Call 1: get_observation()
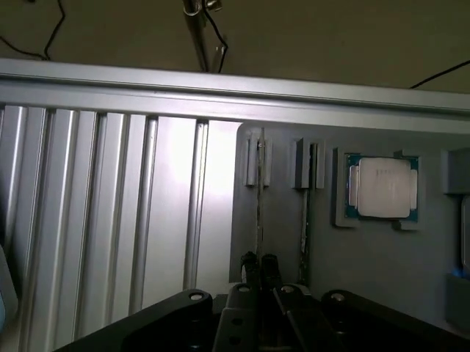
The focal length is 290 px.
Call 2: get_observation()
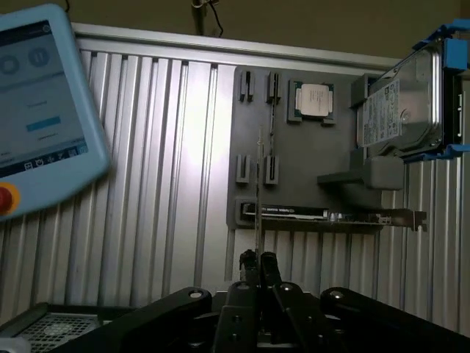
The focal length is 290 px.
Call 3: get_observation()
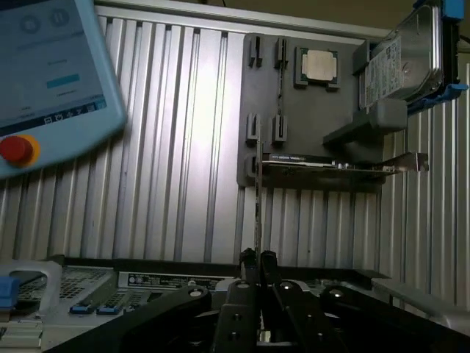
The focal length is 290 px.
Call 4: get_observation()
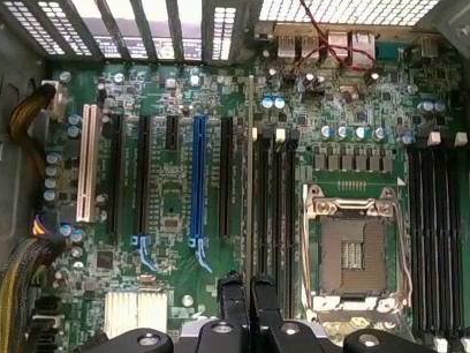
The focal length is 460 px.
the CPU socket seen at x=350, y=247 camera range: 34 centimetres.
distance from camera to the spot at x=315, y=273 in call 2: 38 centimetres.
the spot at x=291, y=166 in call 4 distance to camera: 34 centimetres.
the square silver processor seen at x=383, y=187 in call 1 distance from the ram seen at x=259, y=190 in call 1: 9 centimetres.
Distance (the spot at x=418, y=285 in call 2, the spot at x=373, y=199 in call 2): 13 centimetres.
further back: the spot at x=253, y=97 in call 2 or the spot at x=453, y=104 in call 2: The spot at x=253, y=97 in call 2.
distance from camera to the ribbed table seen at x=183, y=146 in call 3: 39 centimetres.
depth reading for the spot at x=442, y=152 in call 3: 43 centimetres.
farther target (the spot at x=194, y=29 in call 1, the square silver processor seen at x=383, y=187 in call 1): The spot at x=194, y=29 in call 1.
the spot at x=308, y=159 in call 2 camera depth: 38 centimetres.
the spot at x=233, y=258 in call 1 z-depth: 21 centimetres.
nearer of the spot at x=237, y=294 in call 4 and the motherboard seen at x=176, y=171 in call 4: The spot at x=237, y=294 in call 4.
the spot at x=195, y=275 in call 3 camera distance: 36 centimetres.
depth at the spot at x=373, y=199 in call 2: 38 centimetres.
